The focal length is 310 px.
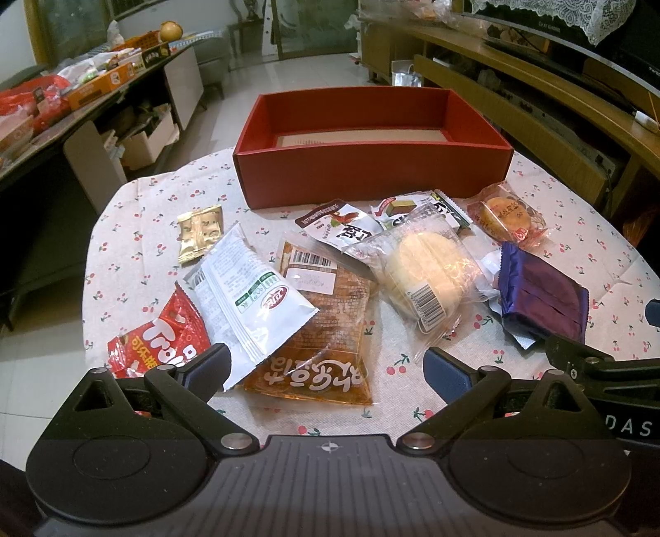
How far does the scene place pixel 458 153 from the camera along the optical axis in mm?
267

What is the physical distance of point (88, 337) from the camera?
0.220 m

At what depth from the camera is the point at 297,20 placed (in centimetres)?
192.2

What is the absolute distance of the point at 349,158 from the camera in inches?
10.81

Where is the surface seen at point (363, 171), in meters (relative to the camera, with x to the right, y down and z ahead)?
(0.033, -0.105, 0.287)

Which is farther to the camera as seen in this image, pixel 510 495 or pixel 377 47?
pixel 377 47

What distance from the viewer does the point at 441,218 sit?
0.223m

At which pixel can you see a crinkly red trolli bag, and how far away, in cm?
[159,339], 20.0 cm

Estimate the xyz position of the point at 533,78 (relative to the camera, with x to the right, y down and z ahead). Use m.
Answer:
(0.327, -0.321, 0.332)

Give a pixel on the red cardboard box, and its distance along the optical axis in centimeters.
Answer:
[371, 174], 29.0 centimeters

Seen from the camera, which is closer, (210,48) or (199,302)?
(199,302)

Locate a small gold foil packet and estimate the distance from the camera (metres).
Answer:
[200, 231], 0.287 metres

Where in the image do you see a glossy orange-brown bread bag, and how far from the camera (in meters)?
[326, 331], 0.196 meters

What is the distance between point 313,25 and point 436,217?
272.8cm

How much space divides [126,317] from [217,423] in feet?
0.764

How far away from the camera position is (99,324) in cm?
22.9

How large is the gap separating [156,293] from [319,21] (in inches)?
108.41

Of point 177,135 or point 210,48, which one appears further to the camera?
point 210,48

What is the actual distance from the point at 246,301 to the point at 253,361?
42 mm

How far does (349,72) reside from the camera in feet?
5.333

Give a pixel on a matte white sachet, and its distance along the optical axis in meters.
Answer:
[248, 298], 0.194 meters

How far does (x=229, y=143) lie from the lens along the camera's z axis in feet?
3.427

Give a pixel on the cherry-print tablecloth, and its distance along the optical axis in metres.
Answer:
[136, 198], 0.341 metres
